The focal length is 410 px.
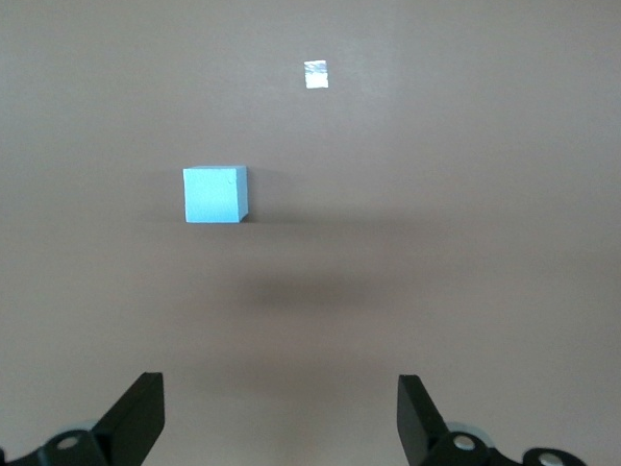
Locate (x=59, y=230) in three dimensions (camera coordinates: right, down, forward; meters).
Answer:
(-0.324, -0.003, 0.515)

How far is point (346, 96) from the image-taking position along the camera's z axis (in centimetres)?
46.9

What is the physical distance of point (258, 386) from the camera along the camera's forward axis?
0.559 meters

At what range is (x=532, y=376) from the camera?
54.5 cm

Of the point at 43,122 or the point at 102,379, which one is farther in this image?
the point at 102,379

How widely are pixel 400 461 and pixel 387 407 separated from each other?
91 mm

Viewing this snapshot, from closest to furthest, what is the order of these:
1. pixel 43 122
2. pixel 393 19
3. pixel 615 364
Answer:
pixel 393 19 < pixel 43 122 < pixel 615 364

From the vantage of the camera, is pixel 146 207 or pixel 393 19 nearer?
pixel 393 19

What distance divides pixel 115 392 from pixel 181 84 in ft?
1.411

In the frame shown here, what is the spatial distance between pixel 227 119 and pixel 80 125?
0.181 m

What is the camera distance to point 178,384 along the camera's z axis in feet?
1.842

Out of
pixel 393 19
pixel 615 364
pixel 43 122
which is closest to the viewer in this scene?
pixel 393 19

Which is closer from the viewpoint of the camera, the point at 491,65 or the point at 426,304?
the point at 491,65

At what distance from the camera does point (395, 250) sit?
20.10 inches

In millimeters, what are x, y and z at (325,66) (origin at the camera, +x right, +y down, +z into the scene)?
(17, -192, 462)

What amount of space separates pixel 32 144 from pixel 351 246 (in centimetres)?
41.5

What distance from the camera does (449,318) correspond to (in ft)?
1.736

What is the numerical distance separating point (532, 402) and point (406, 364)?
0.185m

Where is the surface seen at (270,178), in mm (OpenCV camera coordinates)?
(-49, -66, 494)

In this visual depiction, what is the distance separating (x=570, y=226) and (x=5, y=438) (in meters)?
0.835

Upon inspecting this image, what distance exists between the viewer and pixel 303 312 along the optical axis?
0.533 m

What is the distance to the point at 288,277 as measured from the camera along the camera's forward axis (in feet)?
1.713

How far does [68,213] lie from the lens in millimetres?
510
